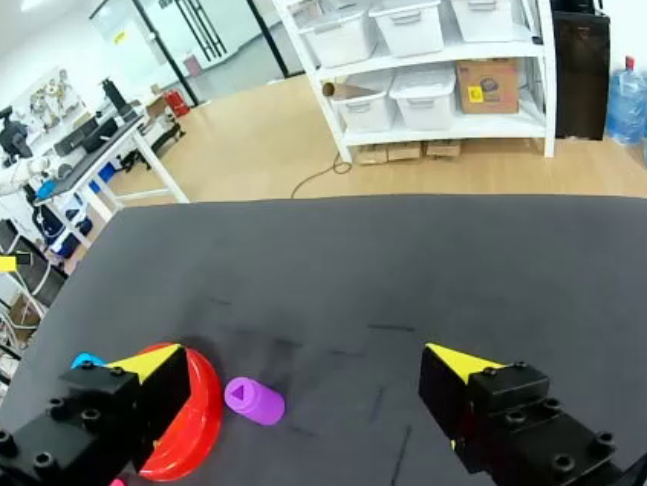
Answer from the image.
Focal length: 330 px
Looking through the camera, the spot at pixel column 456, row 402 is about 0.3 ft away.
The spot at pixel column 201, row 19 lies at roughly 9.5 ft from the camera.
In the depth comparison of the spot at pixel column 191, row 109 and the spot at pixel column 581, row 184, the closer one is the spot at pixel column 581, row 184.
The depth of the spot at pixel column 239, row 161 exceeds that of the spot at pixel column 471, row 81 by 3.6 ft.
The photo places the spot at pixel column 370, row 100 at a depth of 4.7 ft.
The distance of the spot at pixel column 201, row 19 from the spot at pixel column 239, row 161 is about 7.2 ft.
